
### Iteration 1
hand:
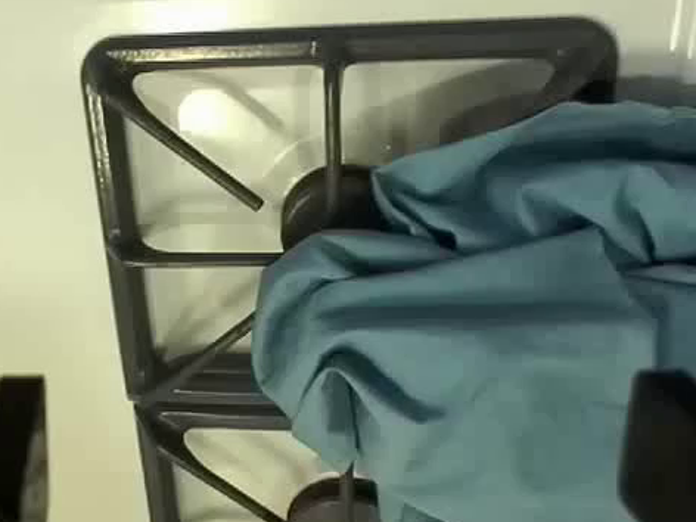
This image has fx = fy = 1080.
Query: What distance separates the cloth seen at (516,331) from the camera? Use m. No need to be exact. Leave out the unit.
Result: 0.52
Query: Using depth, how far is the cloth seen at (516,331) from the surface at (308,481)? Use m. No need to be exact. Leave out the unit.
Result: 0.22

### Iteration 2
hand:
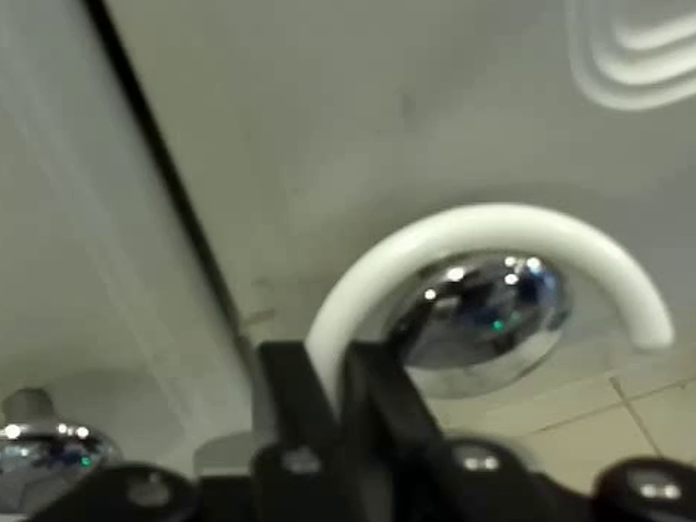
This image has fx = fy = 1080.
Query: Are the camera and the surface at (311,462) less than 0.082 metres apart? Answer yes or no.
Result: no
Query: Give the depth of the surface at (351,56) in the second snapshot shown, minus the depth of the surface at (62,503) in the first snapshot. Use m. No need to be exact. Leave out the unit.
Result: -0.55
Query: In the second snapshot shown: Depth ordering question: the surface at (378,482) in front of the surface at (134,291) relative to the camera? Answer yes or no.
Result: yes
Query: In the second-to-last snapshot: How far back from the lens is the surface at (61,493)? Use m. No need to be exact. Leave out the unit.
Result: 0.70
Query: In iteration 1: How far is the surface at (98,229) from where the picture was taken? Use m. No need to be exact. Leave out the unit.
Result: 0.60
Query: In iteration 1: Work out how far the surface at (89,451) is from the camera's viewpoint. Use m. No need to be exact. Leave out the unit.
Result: 0.68
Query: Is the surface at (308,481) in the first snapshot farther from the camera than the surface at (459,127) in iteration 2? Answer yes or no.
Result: yes
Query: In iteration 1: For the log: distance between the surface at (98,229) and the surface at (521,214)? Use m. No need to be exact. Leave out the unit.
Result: 0.23
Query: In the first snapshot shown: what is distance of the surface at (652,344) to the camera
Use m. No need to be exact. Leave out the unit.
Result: 0.54
